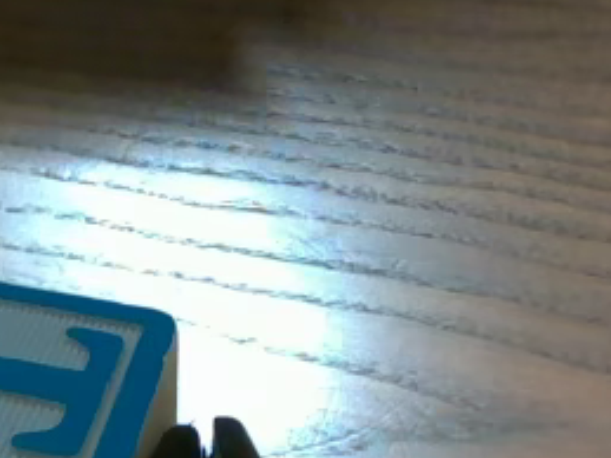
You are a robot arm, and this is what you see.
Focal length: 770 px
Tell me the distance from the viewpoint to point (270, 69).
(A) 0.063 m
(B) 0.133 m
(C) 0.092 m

(B)

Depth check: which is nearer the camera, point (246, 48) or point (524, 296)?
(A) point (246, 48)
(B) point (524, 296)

(A)

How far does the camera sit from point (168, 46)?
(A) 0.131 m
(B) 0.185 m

(A)

